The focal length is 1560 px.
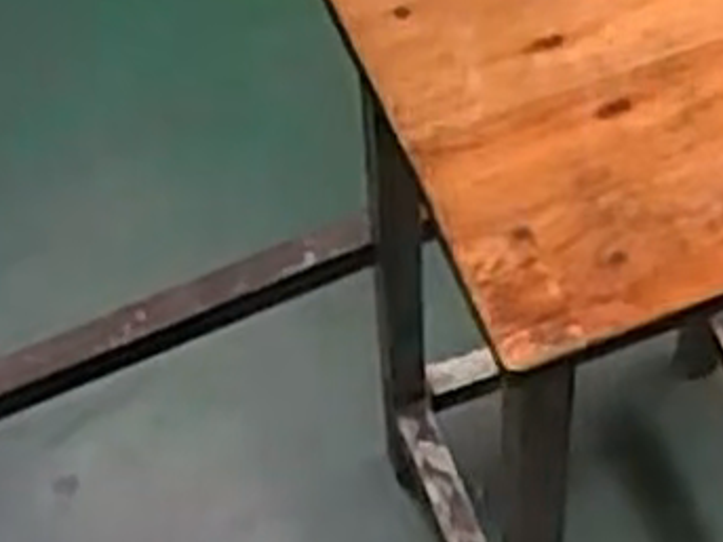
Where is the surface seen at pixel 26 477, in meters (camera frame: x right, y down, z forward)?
(-0.291, 0.180, 1.377)

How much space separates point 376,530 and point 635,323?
617 mm

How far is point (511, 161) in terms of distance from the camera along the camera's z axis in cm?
76.9

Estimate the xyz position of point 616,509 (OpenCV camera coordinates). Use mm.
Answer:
(223, 208, 1351)

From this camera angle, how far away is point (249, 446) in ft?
4.404

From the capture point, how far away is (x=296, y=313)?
1327mm

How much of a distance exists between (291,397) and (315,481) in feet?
0.247

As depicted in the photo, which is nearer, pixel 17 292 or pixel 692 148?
pixel 692 148

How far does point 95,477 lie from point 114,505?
0.103 ft

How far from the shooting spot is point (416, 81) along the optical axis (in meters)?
0.796

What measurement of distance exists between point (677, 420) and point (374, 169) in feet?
1.463

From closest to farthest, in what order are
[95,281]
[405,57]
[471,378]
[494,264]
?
[494,264] → [405,57] → [471,378] → [95,281]

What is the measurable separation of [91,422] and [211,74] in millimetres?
503

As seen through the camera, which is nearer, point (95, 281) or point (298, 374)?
point (298, 374)

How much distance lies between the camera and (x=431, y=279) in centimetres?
120.3

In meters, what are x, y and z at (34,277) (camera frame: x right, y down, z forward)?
(-0.321, 0.006, 1.555)

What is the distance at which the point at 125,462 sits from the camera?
53.63 inches

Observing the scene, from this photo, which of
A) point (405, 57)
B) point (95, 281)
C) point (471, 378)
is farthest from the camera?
point (95, 281)

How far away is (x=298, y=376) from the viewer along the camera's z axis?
1.335 meters

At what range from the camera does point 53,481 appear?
1371 mm

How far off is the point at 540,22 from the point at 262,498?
63.1 centimetres

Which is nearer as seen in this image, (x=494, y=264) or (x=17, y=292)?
(x=494, y=264)

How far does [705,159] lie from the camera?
756mm
